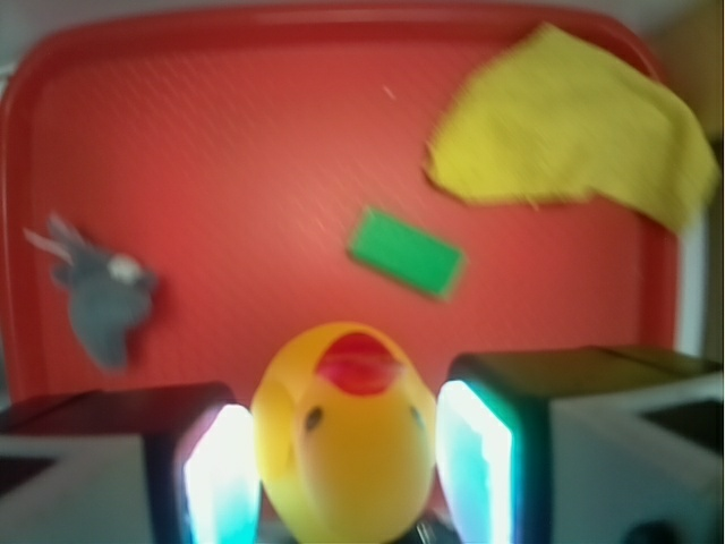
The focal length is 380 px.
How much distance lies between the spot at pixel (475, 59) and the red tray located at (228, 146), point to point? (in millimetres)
151 mm
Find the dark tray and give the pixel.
No dark tray visible
